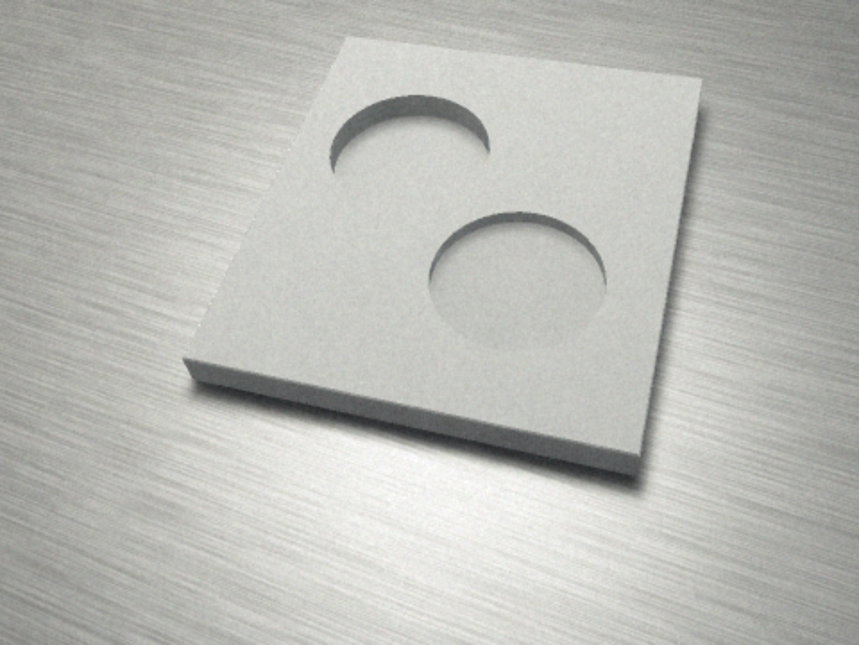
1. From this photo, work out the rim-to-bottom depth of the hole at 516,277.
5 mm
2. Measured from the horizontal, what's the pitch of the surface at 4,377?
0°
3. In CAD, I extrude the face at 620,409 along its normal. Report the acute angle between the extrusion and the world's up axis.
0°
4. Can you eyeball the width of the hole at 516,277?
52 mm
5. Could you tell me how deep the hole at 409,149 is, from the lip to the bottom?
9 mm
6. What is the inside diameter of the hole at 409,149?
54 mm
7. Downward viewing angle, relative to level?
54°
